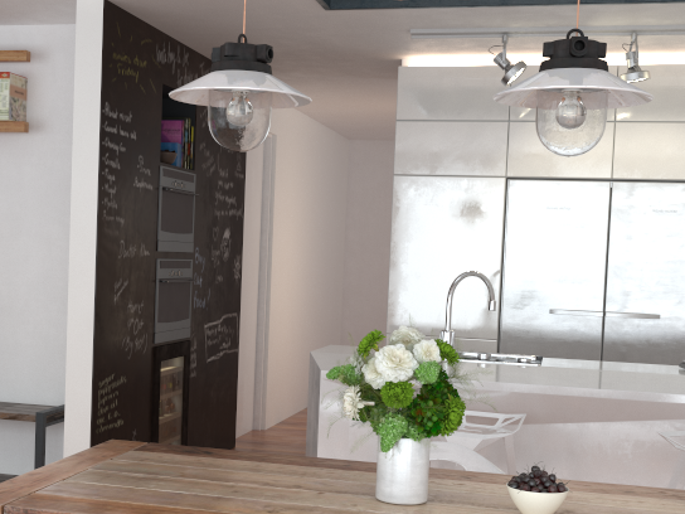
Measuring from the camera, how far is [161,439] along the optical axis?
6167 millimetres

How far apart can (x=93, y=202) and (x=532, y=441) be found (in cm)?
229

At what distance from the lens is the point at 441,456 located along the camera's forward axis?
153 inches

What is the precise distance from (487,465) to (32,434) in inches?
117

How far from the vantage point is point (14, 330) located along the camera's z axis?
232 inches

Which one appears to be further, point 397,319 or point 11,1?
point 397,319

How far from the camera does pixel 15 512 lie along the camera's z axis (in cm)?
251

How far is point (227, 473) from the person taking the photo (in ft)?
10.00

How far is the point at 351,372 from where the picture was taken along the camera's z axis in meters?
2.81

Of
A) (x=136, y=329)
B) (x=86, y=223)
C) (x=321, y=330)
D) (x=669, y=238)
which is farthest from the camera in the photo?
(x=321, y=330)

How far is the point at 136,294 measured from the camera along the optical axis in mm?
5742

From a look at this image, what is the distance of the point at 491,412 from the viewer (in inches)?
179

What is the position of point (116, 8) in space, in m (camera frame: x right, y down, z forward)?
(-1.09, -1.19, 5.37)

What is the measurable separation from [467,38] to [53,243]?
2.40 m

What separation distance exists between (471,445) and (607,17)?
230cm

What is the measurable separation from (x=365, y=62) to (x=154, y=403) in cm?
240

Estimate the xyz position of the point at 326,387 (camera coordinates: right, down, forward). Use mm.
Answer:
(-66, 539, 4605)

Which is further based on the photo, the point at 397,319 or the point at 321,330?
the point at 321,330

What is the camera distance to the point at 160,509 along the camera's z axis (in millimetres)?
2572

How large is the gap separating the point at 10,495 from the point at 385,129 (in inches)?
309

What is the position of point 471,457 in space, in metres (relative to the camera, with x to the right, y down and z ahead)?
(0.44, 0.69, 3.87)

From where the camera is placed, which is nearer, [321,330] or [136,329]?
[136,329]

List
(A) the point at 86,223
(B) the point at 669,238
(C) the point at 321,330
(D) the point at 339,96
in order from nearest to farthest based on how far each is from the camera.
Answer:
1. (A) the point at 86,223
2. (B) the point at 669,238
3. (D) the point at 339,96
4. (C) the point at 321,330
